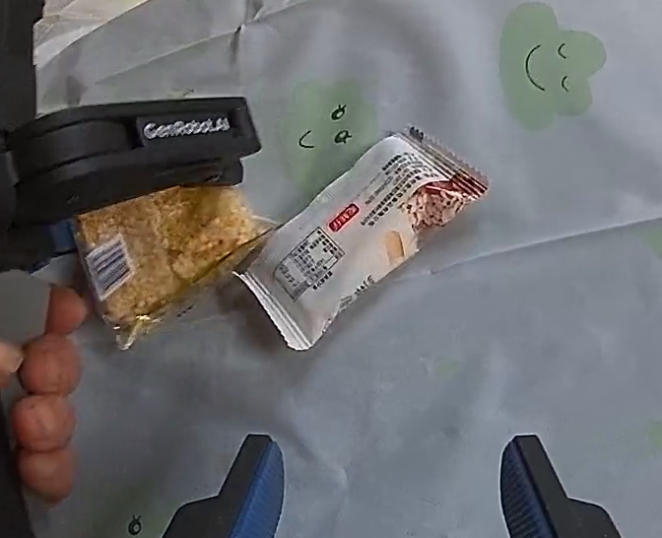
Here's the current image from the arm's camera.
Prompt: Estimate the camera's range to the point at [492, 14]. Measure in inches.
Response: 9.8 inches

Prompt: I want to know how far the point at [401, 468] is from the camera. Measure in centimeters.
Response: 18.6 centimeters

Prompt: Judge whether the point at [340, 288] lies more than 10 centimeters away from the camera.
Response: yes

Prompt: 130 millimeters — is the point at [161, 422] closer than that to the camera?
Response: no

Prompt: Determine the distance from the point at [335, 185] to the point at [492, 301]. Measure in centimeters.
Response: 7.1 centimeters

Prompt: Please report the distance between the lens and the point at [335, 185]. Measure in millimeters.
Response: 222 millimeters

